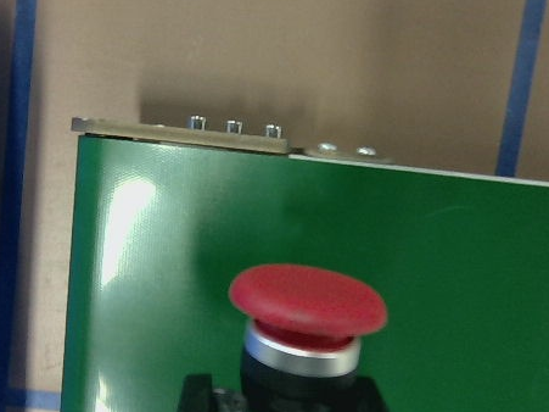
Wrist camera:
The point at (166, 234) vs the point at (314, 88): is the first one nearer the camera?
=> yes
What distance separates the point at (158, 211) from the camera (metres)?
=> around 0.208 meters
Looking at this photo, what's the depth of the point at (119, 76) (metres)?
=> around 0.269 meters
